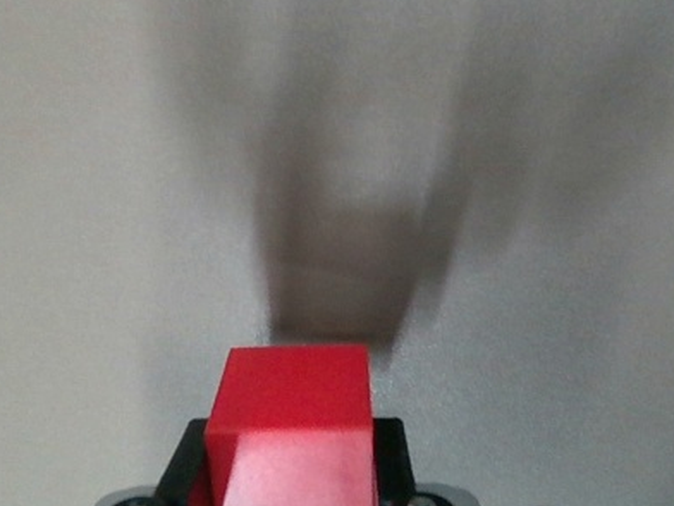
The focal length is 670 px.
Input: How far off is the spot at (x=291, y=288) from whoever took this picture? No need to be exact.
Output: The camera is 19 cm from the spot at (x=291, y=288).
Input: I'm trying to tell which is farther from the camera, the spot at (x=332, y=446) or the spot at (x=480, y=372).
Output: The spot at (x=480, y=372) is more distant.
Input: Which sits closer to the camera, the spot at (x=231, y=501) or the spot at (x=322, y=178), in this frame?
Output: Looks like the spot at (x=231, y=501).
Input: How far does the camera sit from the spot at (x=447, y=374)? No need to be exact.
Output: It's 20 cm away.
Input: Tell me how far it is between the spot at (x=447, y=374) and the spot at (x=257, y=315). No need to be exact.
Output: About 6 cm.
Input: Along the viewing direction, how far away is the spot at (x=257, y=315)? No need to be exact.
Output: The depth is 20 cm.
